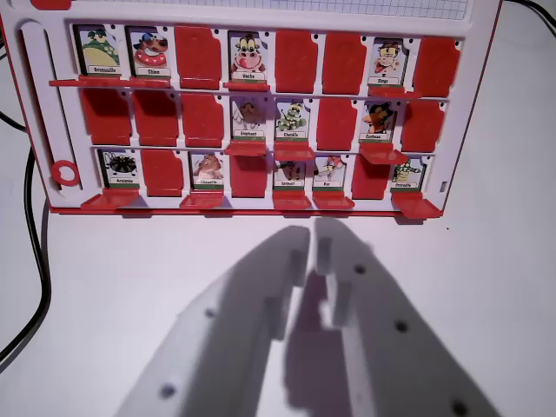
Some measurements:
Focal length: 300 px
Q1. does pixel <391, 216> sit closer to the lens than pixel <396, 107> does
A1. nope

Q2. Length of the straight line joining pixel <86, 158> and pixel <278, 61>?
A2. The segment joining pixel <86, 158> and pixel <278, 61> has a length of 6 in.

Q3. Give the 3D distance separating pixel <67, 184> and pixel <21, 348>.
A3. The 3D distance between pixel <67, 184> and pixel <21, 348> comes to 5 in.

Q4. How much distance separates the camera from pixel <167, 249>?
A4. In this image, the depth of pixel <167, 249> is roughly 9 in.

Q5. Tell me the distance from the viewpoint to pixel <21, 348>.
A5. Seen from the camera, pixel <21, 348> lies at a depth of 8 in.

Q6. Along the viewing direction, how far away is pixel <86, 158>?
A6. Relative to the camera, pixel <86, 158> sits at a depth of 9 in.

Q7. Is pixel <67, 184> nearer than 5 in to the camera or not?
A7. nope

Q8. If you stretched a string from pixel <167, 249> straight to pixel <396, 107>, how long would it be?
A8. The segment joining pixel <167, 249> and pixel <396, 107> has a length of 8 in.

